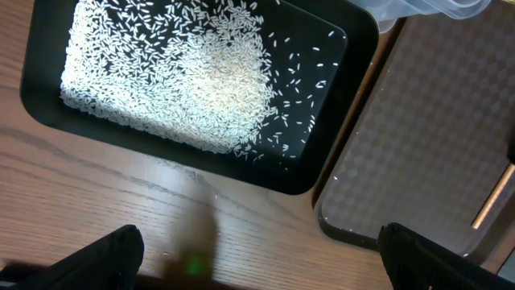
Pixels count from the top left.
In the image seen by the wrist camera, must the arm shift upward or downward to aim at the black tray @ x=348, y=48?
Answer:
up
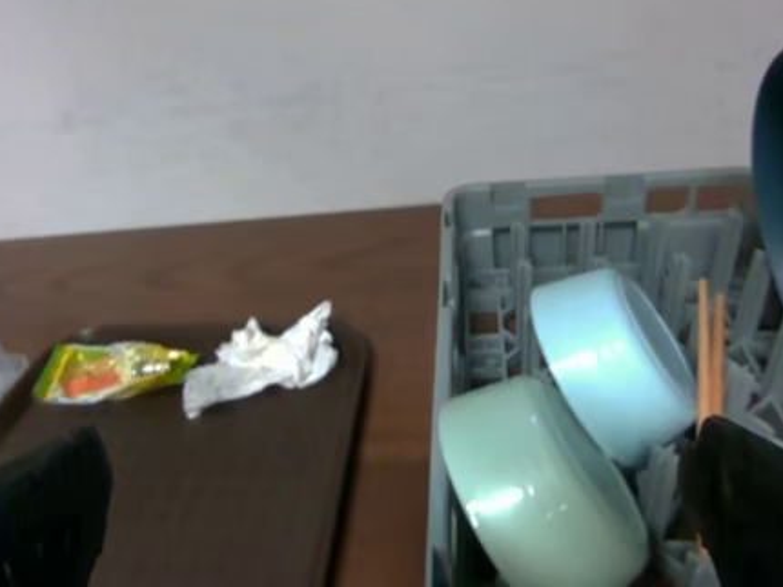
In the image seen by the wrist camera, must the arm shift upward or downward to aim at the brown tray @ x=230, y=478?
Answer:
down
